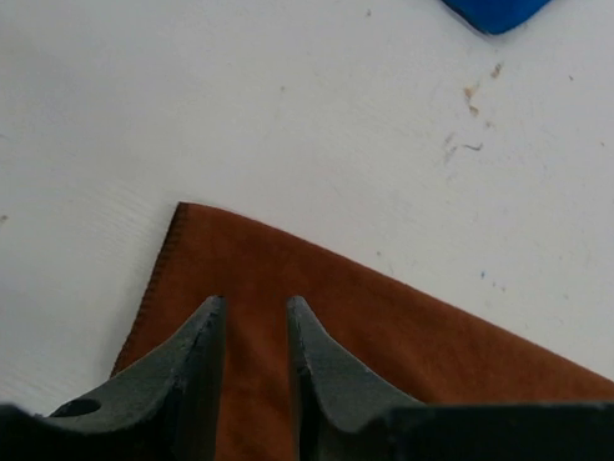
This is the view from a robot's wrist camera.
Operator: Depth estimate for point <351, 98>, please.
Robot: 329 mm.
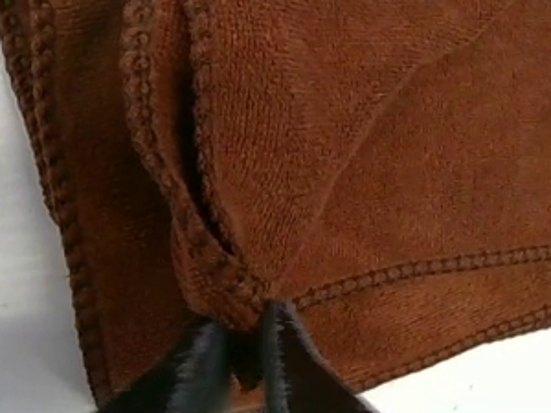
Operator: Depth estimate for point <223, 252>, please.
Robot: 144 mm.
